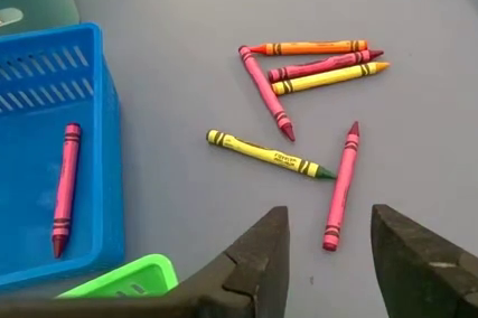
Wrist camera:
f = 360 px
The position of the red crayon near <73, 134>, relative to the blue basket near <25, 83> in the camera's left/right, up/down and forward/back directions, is 31 millimetres right, 34 millimetres down and 2 millimetres forward.
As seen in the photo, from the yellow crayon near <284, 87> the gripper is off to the right.
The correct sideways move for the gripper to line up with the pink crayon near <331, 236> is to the right.
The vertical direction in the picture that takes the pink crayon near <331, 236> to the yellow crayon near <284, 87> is up.
